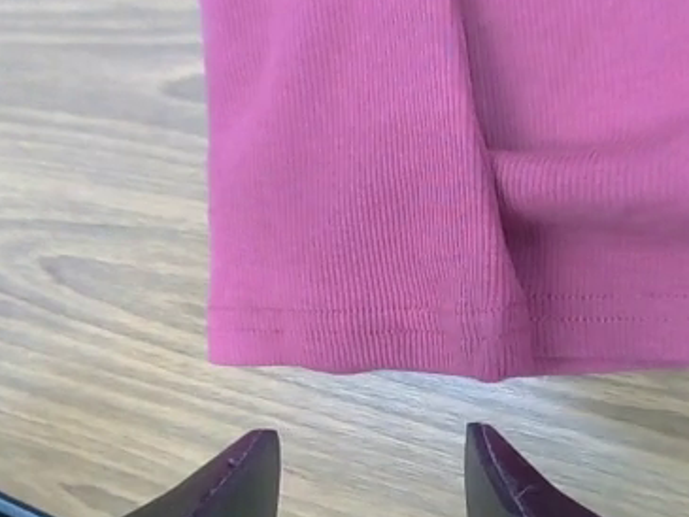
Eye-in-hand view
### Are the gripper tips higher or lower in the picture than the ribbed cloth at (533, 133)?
Lower.

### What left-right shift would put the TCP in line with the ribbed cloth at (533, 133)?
Right: 41 mm.

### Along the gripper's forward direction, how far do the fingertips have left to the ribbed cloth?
About 84 mm.

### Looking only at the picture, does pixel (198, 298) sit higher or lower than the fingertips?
Higher.

